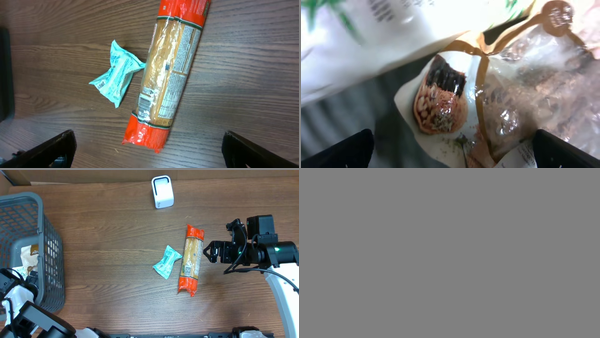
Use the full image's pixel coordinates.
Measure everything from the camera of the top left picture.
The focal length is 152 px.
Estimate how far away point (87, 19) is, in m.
0.378
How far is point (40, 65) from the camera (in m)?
0.462
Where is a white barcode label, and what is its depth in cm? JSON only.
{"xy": [145, 101], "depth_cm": 26.4}
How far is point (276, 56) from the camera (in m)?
0.226
